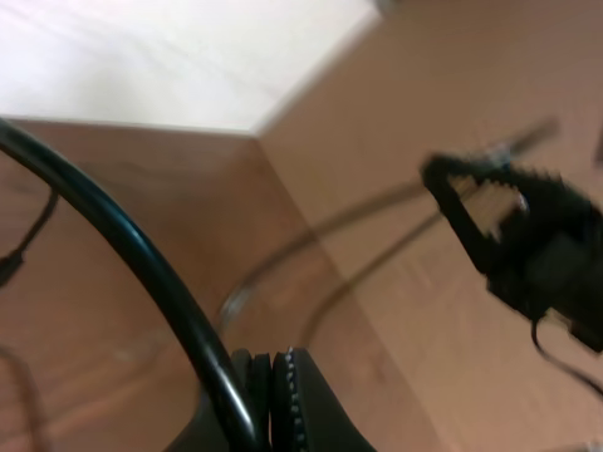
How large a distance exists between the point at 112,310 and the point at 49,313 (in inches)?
2.56

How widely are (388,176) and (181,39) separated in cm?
43.7

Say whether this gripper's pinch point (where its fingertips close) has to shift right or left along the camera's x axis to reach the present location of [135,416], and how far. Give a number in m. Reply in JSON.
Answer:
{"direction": "left", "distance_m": 0.154}

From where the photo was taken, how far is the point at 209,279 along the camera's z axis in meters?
0.563

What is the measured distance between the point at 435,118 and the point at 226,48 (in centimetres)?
37.4

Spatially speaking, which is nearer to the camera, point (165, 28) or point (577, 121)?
point (165, 28)

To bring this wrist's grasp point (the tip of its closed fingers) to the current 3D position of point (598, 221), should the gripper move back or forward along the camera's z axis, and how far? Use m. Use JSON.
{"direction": "forward", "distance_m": 0.122}

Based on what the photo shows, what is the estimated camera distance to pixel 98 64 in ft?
1.572

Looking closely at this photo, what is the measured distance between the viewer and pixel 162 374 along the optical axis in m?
0.429

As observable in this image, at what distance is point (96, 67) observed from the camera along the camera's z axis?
18.83 inches

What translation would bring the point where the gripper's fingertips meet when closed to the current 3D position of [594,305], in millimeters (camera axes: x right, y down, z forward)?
(154, 6, 119)

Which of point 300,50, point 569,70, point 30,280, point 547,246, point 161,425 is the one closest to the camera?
point 547,246

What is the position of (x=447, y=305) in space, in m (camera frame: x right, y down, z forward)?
(0.269, 0.148, 0.778)

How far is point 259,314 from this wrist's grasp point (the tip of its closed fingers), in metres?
0.521

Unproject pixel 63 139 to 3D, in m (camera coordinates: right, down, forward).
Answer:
(-0.304, -0.110, 0.496)

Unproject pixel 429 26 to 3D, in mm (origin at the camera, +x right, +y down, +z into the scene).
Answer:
(215, -338, 707)

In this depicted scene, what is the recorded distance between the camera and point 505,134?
0.686 m

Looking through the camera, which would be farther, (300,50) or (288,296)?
(300,50)

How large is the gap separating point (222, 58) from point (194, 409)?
0.499 metres

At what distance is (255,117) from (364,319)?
19.04 inches

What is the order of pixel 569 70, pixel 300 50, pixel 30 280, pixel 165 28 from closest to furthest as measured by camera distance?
pixel 30 280 → pixel 165 28 → pixel 569 70 → pixel 300 50

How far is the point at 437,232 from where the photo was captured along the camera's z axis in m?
0.762

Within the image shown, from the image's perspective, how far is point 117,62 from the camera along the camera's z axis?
49.4cm

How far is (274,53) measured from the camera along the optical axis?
70.3 centimetres

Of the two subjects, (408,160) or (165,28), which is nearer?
(165,28)

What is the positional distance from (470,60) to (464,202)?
21.10 inches

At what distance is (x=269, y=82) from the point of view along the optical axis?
782 mm
